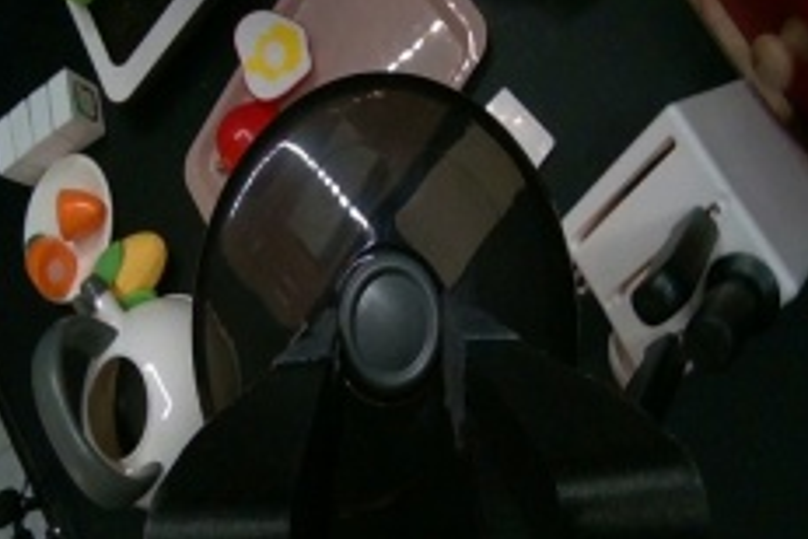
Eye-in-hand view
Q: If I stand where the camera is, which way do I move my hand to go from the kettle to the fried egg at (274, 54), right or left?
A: right
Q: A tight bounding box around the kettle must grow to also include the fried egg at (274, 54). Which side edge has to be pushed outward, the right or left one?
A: right
